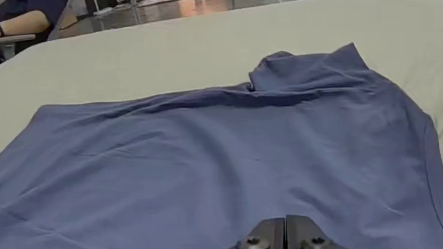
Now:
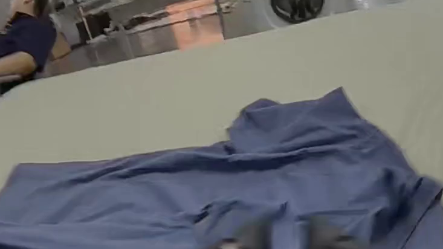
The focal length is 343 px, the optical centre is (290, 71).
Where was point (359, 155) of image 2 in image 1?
[367, 96]
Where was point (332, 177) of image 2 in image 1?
[343, 110]
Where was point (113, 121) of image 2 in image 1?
[136, 71]
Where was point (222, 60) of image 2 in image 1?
[238, 24]
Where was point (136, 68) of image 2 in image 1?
[155, 30]
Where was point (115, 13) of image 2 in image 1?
out of view
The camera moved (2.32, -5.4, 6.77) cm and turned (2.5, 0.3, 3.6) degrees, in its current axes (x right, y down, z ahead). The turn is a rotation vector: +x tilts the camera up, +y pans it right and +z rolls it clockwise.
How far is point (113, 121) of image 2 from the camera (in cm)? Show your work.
Same point in image 1: (136, 71)
Lens distortion: too large to triangulate
Estimated depth: about 67.4 cm
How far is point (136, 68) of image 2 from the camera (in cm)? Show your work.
Same point in image 1: (155, 30)
Lens distortion: too large to triangulate
Estimated depth: about 102.5 cm
